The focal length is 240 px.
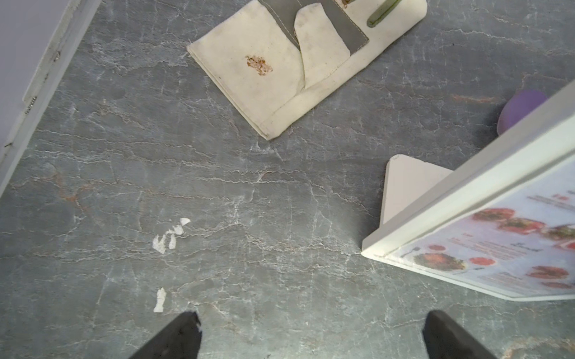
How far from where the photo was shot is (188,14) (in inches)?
11.13

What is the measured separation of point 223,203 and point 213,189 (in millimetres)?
16

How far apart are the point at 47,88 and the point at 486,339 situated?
0.496 meters

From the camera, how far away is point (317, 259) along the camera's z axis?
233 millimetres

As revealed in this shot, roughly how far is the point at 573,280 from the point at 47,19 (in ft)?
1.746

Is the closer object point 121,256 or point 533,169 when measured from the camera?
point 533,169

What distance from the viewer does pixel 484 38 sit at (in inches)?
11.37

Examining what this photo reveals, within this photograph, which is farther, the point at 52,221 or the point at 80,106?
the point at 80,106

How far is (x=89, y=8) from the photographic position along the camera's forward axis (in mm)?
283

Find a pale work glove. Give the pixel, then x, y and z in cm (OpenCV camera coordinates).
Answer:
(294, 58), at (0.9, -12.3, 26.9)

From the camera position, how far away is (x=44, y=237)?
0.234 metres

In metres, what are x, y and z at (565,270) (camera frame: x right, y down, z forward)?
(0.198, 0.061, 0.155)

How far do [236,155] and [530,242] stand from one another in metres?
0.243

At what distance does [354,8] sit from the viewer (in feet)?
0.924

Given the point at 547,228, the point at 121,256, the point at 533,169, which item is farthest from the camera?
the point at 121,256

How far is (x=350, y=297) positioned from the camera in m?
0.226

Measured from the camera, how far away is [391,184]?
0.792 ft

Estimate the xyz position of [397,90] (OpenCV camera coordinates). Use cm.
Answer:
(12.7, -9.4, 27.1)
